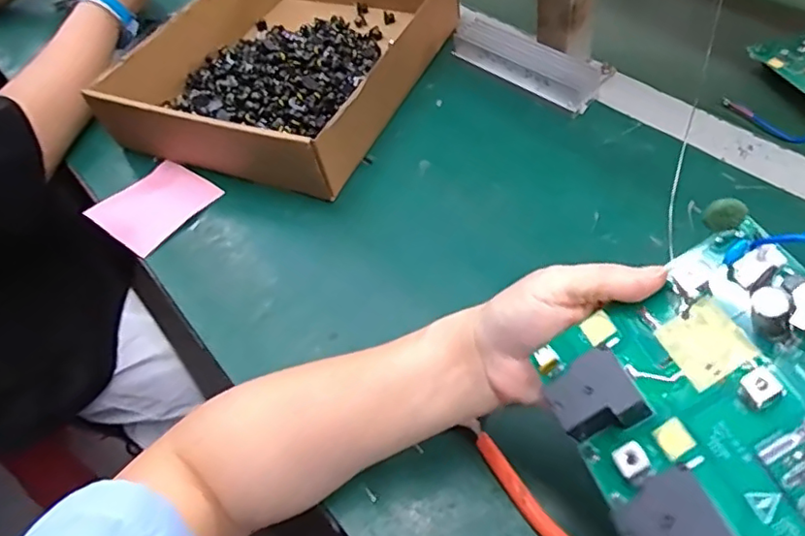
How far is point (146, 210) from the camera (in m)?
0.488
